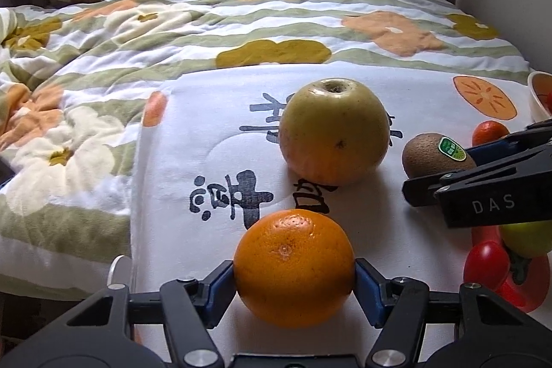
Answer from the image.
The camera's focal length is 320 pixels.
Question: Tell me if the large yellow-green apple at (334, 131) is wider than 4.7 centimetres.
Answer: yes

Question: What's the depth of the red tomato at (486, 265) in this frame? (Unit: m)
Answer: 0.162 metres

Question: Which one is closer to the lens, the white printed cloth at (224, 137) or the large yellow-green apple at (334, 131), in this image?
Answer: the large yellow-green apple

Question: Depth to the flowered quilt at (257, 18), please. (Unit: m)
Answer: 0.782 metres

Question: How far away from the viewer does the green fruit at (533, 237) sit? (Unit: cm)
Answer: 16.4 centimetres

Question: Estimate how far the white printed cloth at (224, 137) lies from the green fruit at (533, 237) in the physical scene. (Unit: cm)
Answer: 23.4 centimetres

